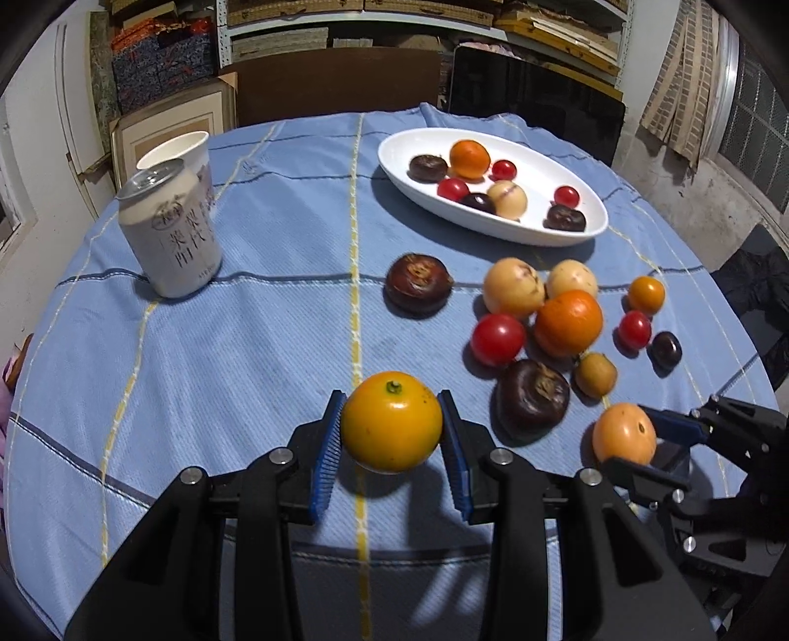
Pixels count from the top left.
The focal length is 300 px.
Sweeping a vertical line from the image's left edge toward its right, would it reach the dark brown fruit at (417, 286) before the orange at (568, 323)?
yes

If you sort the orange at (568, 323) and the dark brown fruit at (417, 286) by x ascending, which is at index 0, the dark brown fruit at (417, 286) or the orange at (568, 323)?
the dark brown fruit

